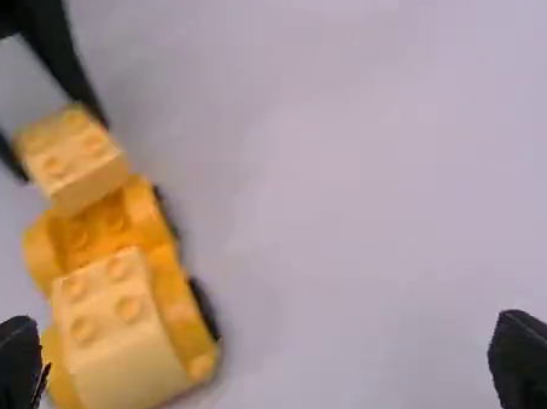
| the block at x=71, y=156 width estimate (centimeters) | 3 |
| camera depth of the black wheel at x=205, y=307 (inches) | 7 |
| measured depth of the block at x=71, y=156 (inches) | 7 |
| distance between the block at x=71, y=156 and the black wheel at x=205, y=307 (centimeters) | 8 |
